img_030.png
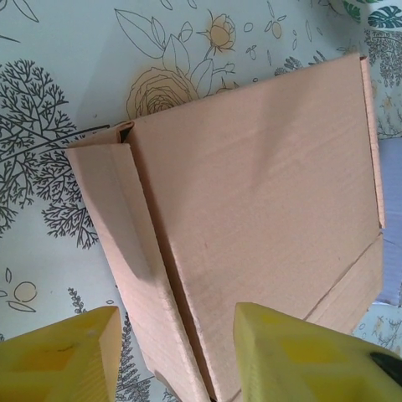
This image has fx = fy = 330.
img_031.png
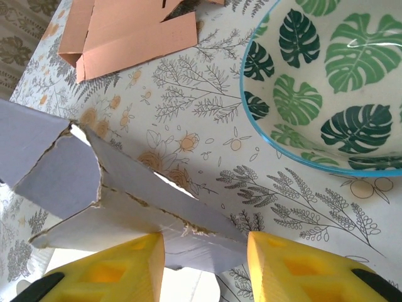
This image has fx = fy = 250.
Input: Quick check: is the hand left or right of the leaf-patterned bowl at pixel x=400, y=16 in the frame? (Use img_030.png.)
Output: left
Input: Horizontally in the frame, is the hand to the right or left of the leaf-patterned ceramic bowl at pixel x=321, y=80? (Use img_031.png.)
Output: left
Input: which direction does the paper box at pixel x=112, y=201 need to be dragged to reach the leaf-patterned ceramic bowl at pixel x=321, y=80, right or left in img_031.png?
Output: right
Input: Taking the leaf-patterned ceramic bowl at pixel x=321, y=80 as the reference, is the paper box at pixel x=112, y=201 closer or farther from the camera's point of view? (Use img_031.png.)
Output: closer
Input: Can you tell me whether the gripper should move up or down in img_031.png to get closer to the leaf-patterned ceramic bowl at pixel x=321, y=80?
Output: up
